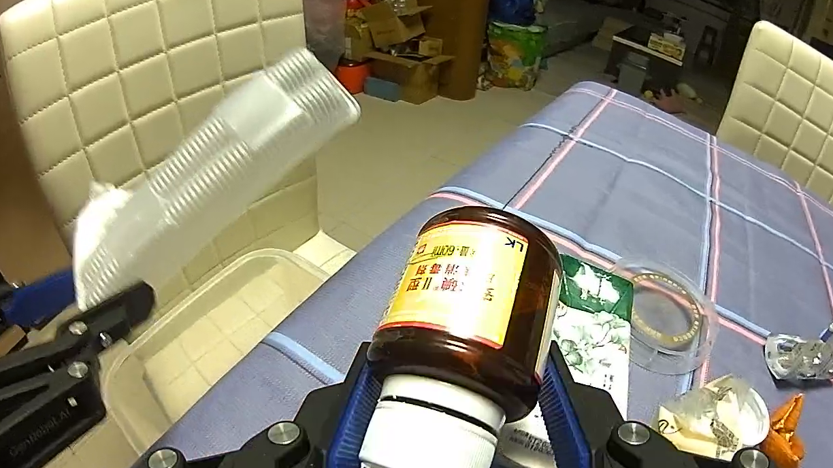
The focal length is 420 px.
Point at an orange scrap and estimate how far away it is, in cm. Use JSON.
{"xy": [782, 447], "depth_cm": 16.2}
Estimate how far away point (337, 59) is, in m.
2.078
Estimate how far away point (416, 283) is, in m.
0.098
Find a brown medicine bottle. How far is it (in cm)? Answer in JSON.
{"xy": [461, 342], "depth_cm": 8.6}
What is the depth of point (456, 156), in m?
1.845
